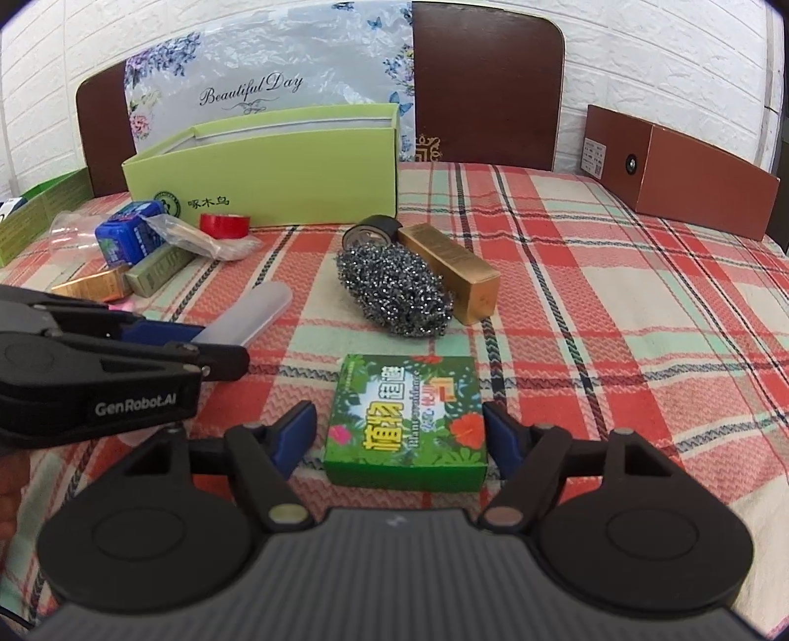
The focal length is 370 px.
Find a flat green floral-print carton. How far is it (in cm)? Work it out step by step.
Pixel: (407, 419)
Edges: (329, 422), (482, 424)
Span in the image = sqrt((482 - 329)**2 + (424 - 422)**2) = 153 px
Actual span ~ 5.4 cm
Depth = focal length * actual span / span in the image = 370 * 5.4 / 153 = 13.1 cm
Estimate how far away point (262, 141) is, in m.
0.26
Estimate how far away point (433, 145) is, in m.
0.47
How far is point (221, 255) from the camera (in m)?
0.25
